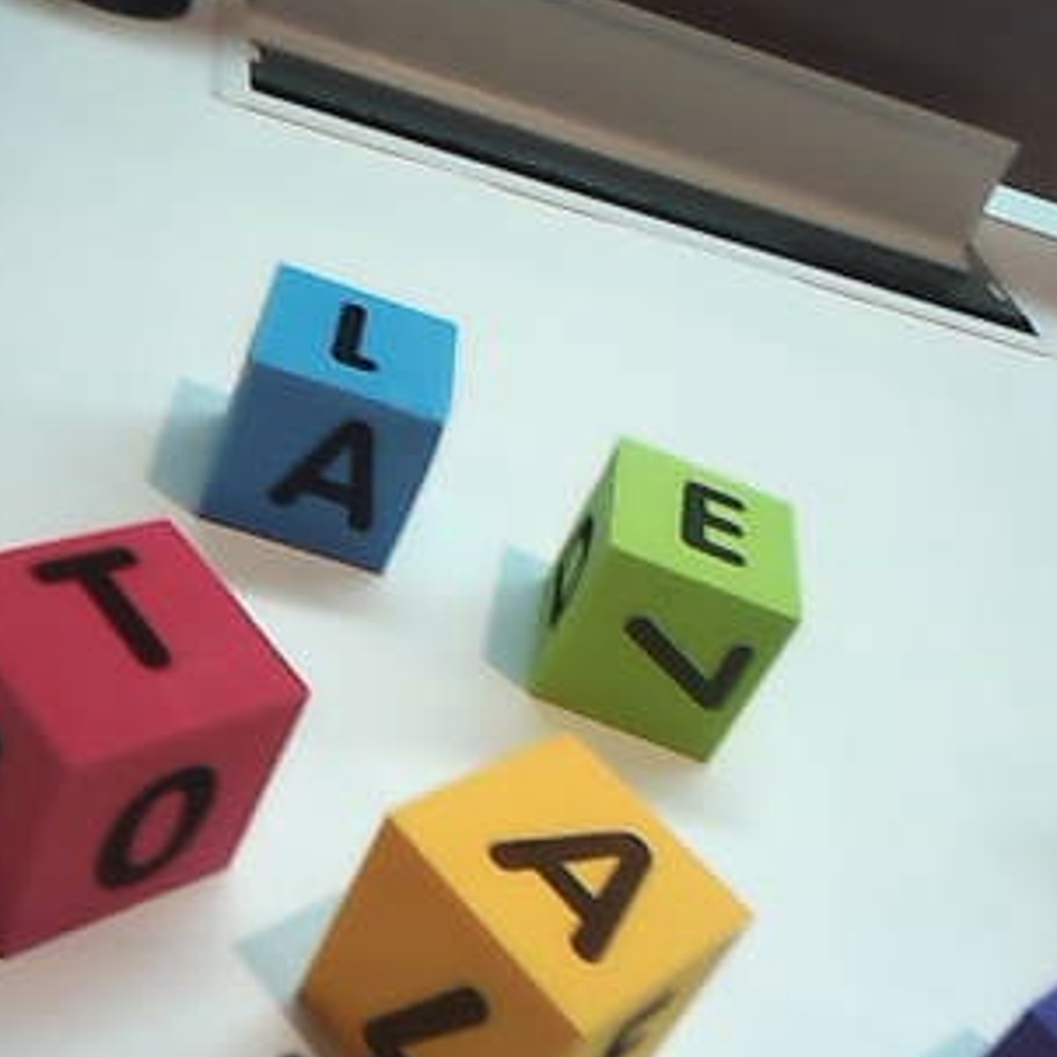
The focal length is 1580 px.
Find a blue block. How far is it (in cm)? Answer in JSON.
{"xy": [337, 411], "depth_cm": 38.3}
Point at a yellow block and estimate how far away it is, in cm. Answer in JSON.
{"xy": [526, 936], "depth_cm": 26.4}
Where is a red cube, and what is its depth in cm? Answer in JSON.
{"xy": [89, 719], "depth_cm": 26.4}
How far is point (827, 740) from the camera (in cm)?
42.7
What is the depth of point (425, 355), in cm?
40.6
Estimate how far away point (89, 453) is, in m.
0.405
